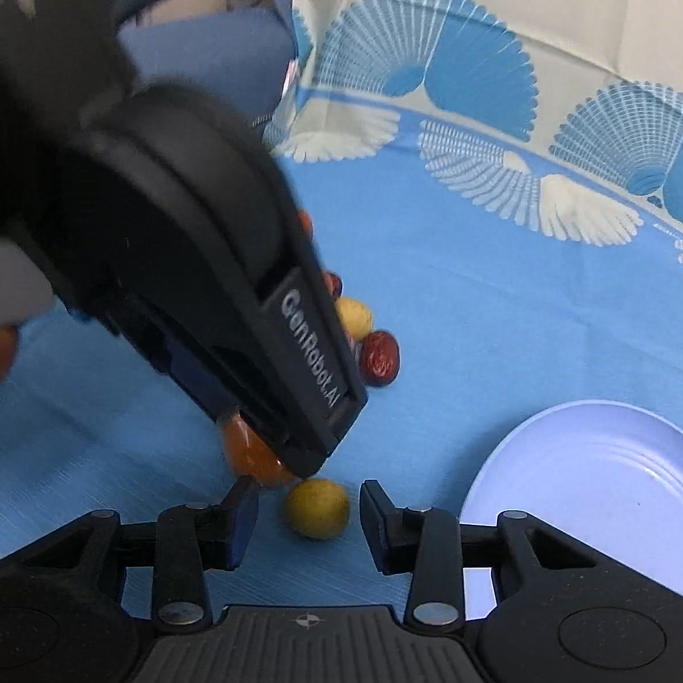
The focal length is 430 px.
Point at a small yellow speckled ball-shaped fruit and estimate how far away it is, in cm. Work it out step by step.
Position in the image: (317, 509)
Opposite edges: (284, 507), (349, 510)
Span in pixels = √((349 − 284)² + (510 − 507)²) = 65 px
Physical span ≈ 2.6 cm
Distance from the camera = focal length × physical span / span in pixels = 430 × 2.6 / 65 = 17.2 cm
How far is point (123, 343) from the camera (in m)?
0.25
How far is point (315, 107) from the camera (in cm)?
45.1
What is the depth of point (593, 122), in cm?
33.7
